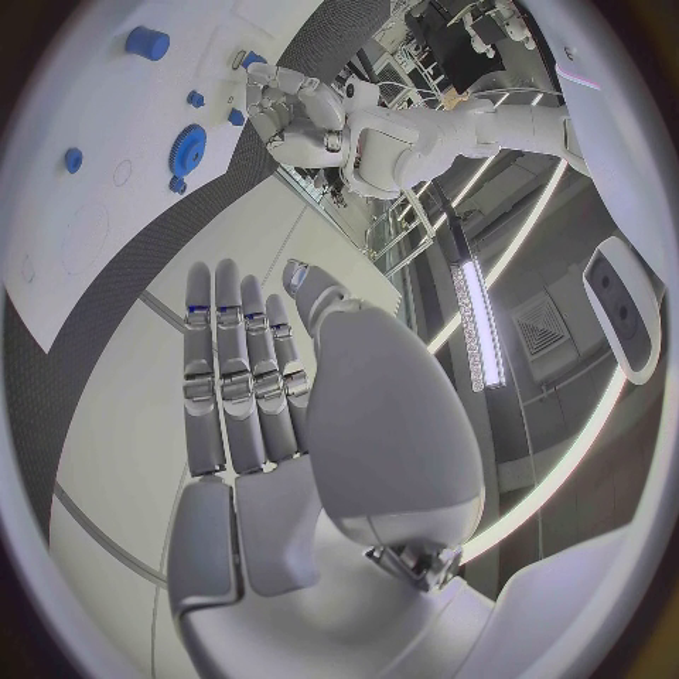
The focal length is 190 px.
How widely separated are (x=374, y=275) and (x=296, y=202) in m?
0.683

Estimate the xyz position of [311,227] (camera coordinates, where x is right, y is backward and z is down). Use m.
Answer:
(-0.149, -1.250, -0.632)

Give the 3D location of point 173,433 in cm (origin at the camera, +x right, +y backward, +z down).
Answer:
(-93.7, -84.1, 43.9)

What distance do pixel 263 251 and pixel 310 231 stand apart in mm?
343

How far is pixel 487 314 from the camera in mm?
525

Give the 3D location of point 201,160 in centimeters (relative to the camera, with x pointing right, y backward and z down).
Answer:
(-19.9, -20.0, -21.8)

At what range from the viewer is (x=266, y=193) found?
3.424 feet

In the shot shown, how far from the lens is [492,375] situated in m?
0.474

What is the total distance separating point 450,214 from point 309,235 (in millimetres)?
931

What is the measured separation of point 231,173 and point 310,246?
3.261 ft

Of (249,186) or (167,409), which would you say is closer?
(249,186)

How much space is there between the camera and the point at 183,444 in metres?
0.870

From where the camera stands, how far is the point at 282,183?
105.0cm

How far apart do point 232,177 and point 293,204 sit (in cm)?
94.1

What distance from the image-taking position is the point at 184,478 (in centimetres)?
82.4

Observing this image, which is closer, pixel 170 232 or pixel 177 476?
pixel 170 232

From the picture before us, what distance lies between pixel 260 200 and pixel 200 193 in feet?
3.126

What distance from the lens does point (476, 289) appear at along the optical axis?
0.561 m

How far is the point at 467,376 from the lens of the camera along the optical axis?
222.9cm

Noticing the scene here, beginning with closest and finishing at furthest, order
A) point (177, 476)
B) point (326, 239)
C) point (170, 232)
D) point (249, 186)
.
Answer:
point (170, 232), point (249, 186), point (177, 476), point (326, 239)

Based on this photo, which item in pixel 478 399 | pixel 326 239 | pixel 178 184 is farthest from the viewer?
pixel 478 399

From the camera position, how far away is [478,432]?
1.983 m

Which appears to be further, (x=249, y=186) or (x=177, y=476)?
(x=177, y=476)
